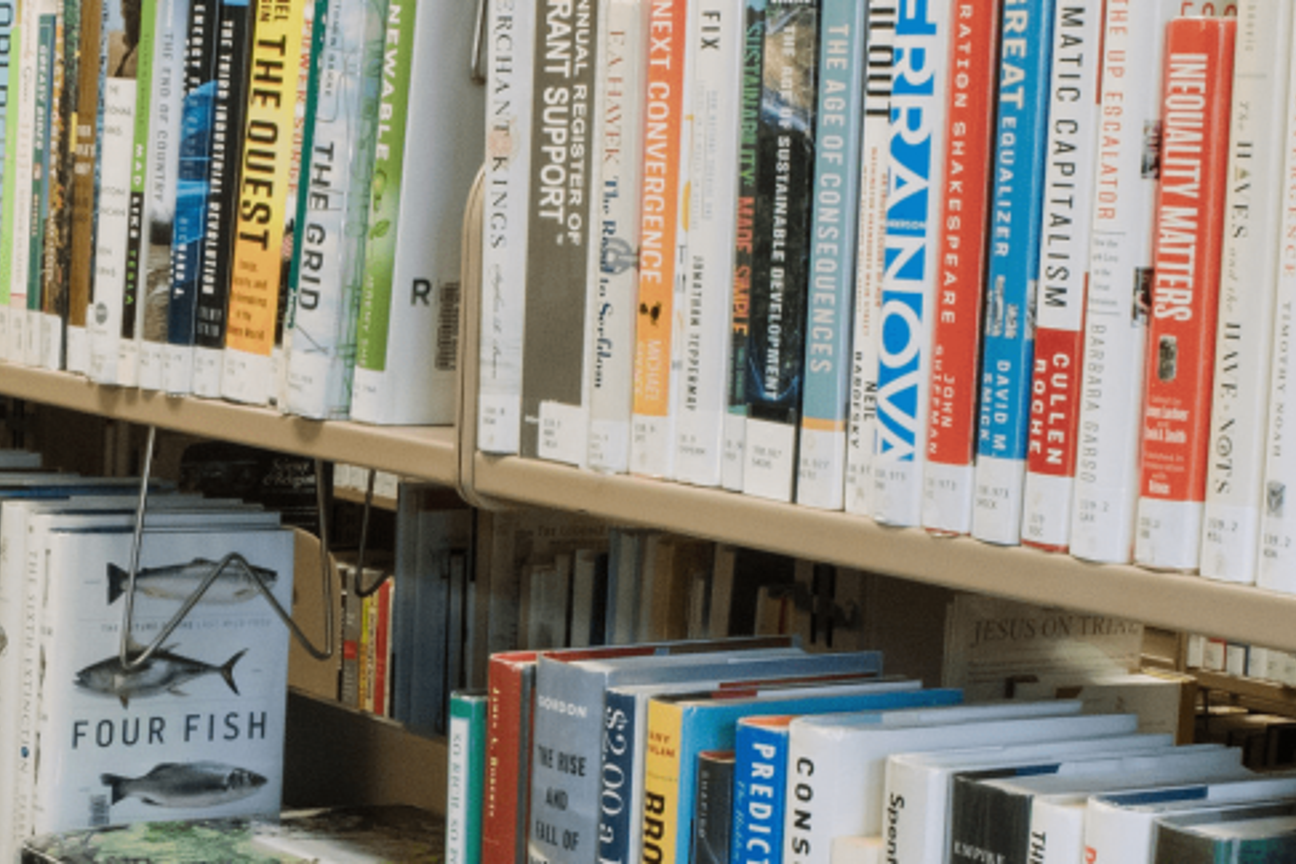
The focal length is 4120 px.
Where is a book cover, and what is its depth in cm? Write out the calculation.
Location: (161, 681)
Edge pixels: (140, 820), (182, 532)
Apparent size = √((182 − 140)² + (820 − 532)²) = 291 px
Actual size ≈ 20.0 cm
Depth = focal length × actual size ÷ apparent size = 4120 × 20.0 ÷ 291 = 283.2 cm
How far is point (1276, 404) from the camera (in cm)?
202.5
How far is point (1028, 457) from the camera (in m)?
2.122
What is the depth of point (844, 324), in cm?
219.3
